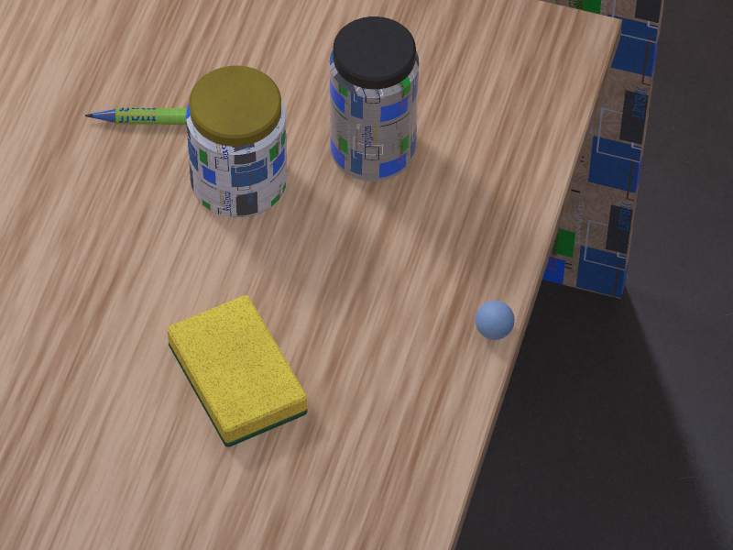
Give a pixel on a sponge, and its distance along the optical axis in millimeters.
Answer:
(237,370), 2457 millimeters

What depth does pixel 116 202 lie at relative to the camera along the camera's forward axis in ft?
8.479

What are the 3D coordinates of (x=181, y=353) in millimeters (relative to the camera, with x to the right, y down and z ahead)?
(-151, 64, 2468)

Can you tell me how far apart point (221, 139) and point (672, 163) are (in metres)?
1.084

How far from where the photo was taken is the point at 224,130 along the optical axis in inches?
97.84

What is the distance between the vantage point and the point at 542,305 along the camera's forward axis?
3352 millimetres

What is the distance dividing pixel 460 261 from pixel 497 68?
8.32 inches

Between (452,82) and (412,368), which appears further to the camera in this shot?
(452,82)

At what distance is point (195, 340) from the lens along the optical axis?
247.4 cm

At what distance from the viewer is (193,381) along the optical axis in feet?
8.080

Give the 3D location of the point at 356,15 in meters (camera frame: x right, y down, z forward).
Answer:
(-0.009, -0.232, 2.704)

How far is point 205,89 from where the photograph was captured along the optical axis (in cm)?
251.0

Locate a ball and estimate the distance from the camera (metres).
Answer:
(495, 320), 2.482 metres

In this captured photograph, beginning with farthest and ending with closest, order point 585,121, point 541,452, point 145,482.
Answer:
point 541,452
point 585,121
point 145,482

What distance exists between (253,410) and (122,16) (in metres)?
0.449

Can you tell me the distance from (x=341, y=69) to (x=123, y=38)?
0.279m

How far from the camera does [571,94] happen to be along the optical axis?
104.49 inches

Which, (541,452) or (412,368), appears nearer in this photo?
(412,368)

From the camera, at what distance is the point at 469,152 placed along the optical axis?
2.617 metres
